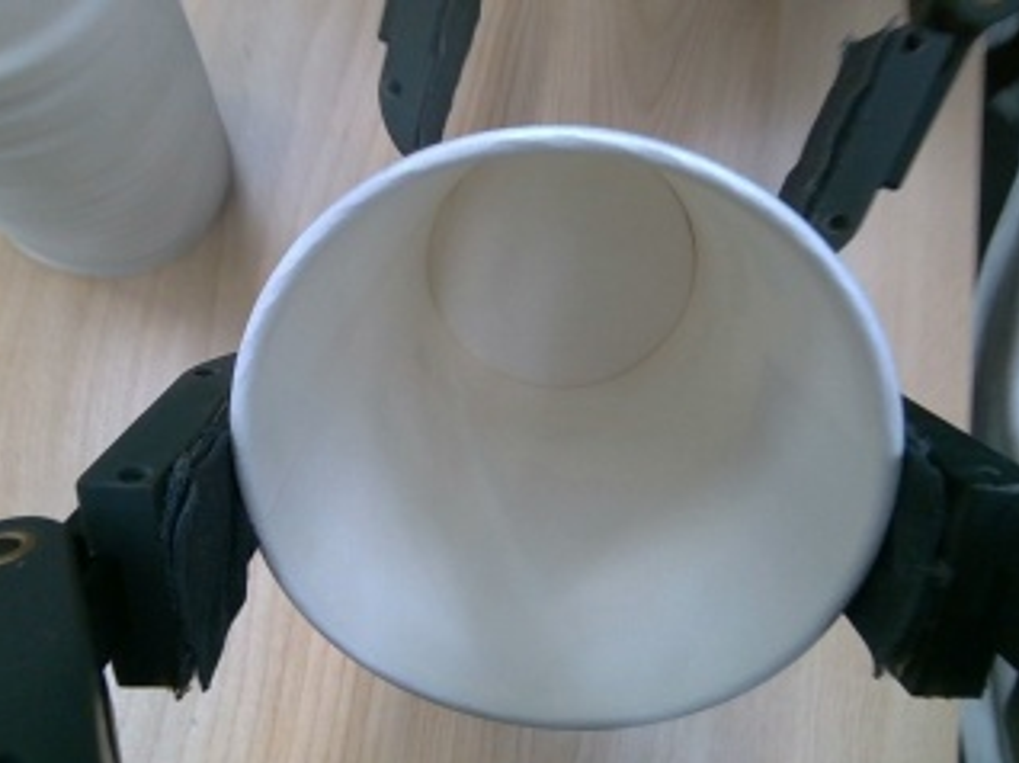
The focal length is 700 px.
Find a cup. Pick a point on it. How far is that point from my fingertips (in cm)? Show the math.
Where the fingertips would meet: pixel (507, 397), depth ~ 11.2 cm
Cup: pixel (562, 418), depth ~ 12.3 cm
Forward = object depth - fingertip depth = 12.3 - 11.2 = 1.1 cm
Right of the fingertips ~ 1.1 cm
Down from the fingertips ~ 0.4 cm
Straight-line distance = sqrt(forward**2 + right**2 + down**2) = sqrt(1.1**2 + 1.1**2 + 0.4**2) = 1.6 cm
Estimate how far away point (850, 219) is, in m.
0.117
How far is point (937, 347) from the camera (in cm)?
23.4
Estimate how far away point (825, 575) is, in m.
0.078
